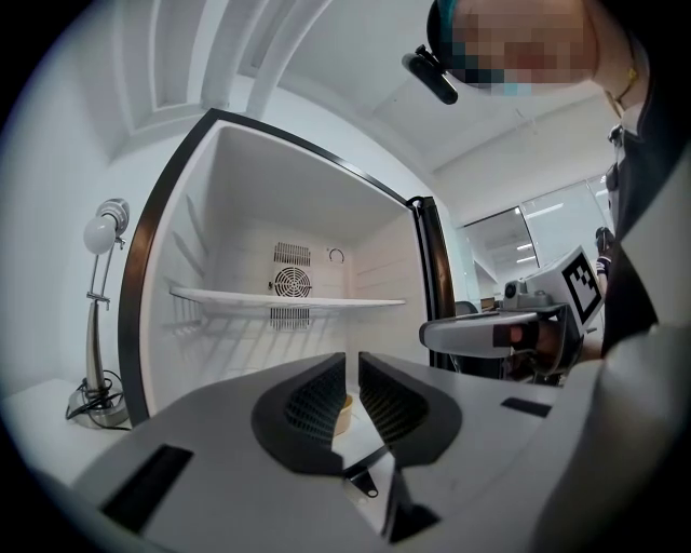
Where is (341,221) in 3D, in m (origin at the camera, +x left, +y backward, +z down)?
(0.016, -0.366, -0.123)

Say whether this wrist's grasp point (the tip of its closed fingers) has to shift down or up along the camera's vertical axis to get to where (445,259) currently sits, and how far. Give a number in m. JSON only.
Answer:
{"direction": "up", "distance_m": 0.084}

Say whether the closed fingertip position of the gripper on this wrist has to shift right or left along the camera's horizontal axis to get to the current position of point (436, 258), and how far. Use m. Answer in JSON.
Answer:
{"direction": "right", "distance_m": 0.167}

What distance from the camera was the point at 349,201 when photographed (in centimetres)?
30.0

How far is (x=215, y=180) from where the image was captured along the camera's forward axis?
0.170m

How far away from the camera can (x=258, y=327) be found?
0.973 ft

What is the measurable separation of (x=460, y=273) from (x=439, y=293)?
1.752 meters

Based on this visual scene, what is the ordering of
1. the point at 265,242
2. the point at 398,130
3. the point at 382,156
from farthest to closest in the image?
the point at 398,130, the point at 382,156, the point at 265,242

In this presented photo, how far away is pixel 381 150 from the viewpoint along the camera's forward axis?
3.847 ft

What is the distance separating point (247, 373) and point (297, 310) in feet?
0.551

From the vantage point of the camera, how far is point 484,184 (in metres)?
1.864

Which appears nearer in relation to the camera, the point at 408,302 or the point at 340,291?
the point at 408,302

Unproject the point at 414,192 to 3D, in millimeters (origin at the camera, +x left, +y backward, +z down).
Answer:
(-587, -1315, -739)

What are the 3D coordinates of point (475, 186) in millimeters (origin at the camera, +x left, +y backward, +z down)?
(-1975, -1968, -1381)

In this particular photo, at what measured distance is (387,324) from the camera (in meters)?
0.350

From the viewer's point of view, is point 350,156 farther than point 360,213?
Yes

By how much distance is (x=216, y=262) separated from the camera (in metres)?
0.266

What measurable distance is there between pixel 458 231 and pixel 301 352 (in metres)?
2.472

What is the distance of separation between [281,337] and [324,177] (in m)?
0.320

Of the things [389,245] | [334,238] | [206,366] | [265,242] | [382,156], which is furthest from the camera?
[382,156]

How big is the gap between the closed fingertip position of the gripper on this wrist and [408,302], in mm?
237

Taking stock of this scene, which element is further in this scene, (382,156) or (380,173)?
(382,156)

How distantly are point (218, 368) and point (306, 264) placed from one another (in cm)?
29.2

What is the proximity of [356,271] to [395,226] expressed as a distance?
163 millimetres

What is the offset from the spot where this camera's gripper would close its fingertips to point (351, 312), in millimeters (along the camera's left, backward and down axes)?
(0, -324, 50)

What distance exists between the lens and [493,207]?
5.887 ft

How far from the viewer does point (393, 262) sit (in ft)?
1.179
